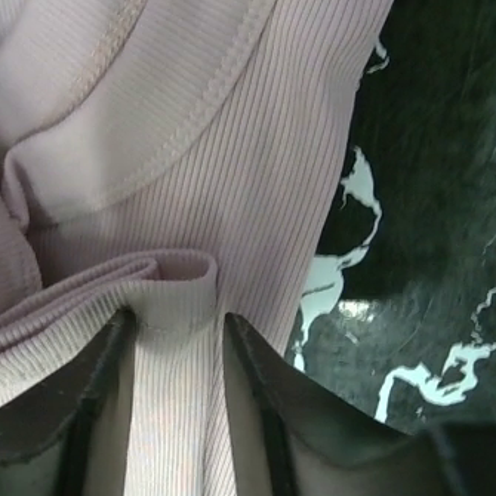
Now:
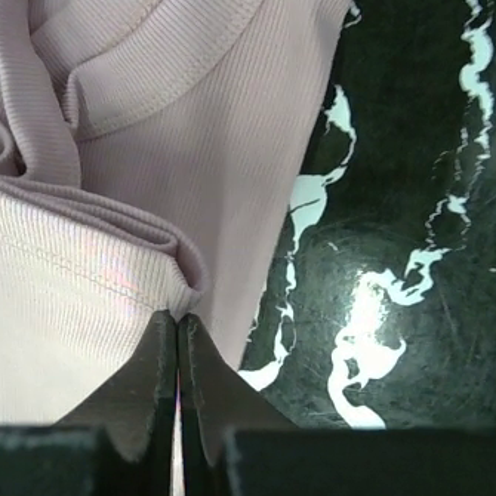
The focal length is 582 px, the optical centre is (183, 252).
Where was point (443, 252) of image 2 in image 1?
[492, 349]
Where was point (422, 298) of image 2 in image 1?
[463, 398]
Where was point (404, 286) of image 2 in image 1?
[441, 384]
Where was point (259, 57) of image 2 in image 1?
[252, 117]
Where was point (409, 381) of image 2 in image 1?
hidden
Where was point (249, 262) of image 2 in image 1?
hidden
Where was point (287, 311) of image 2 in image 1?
hidden
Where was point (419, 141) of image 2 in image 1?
[466, 219]
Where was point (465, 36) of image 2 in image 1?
out of view
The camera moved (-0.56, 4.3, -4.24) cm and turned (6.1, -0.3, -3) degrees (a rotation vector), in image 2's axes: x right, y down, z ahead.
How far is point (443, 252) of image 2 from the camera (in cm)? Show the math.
Match in image 1: (492, 349)
Lens distortion: small
Corrected for the turn = (492, 349) rotated by (-6.1, 0.3, 3) degrees = (497, 431)
Parallax in y = 431 − 252 = 179 px
Pixels from centre = 431 − 252 = 179 px
Depth = (focal length × move down − pixels from centre × move ahead) / parallax = (582 × 4.3 − 179 × (-4.24)) / 179 = (2502.6 − (-758.96)) / 179 = 3261.56 / 179 = 18.2 cm
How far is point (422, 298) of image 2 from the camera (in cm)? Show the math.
Match in image 1: (463, 398)
Lens distortion: small
Corrected for the turn = (463, 398) rotated by (-6.1, 0.3, 3) degrees = (467, 482)
Parallax in y = 482 − 298 = 184 px
Pixels from centre = 482 − 252 = 230 px
Depth = (focal length × move down − pixels from centre × move ahead) / parallax = (582 × 4.3 − 230 × (-4.24)) / 184 = (2502.6 − (-975.2)) / 184 = 3477.8 / 184 = 18.9 cm
